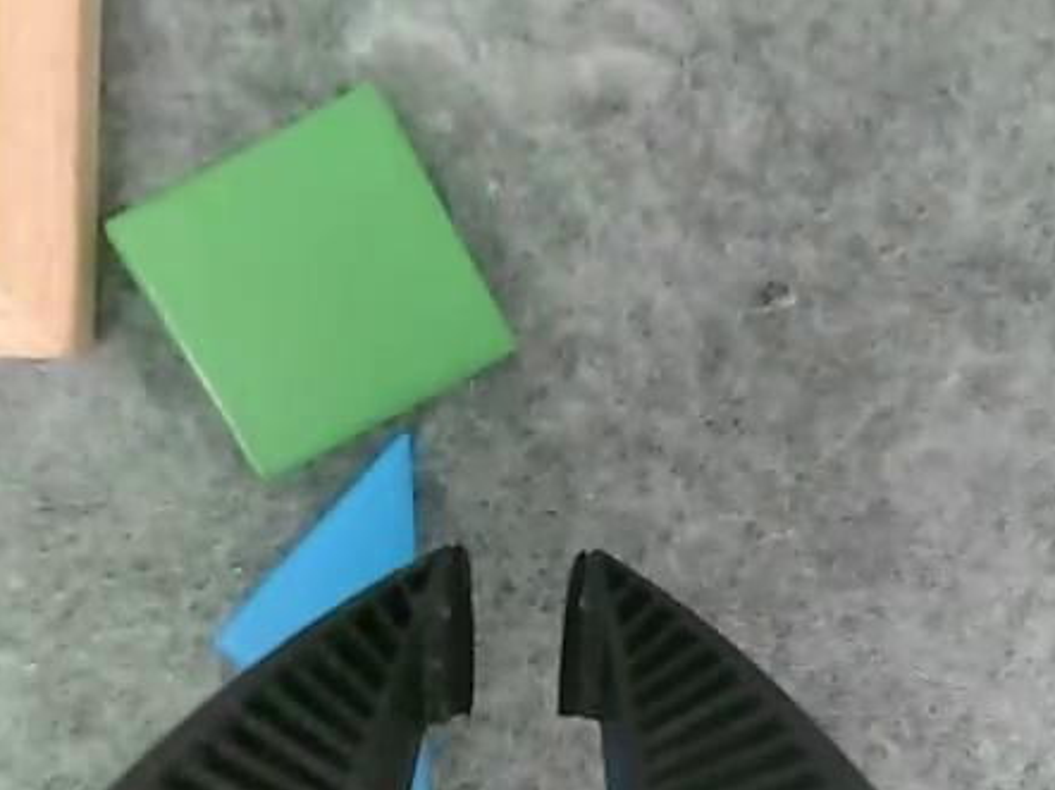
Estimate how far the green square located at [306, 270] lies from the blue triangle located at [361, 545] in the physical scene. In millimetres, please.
Roughly 34 mm.
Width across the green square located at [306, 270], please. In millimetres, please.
Roughly 34 mm.
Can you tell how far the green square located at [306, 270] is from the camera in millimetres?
Roughly 127 mm.
